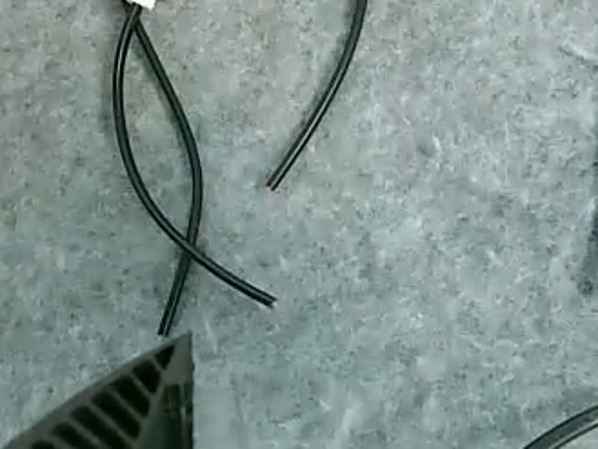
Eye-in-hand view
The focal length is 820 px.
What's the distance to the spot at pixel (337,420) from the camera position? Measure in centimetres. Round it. 25 centimetres or so.
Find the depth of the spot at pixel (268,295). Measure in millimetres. Somewhere near 250 millimetres.
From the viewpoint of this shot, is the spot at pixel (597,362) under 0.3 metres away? yes
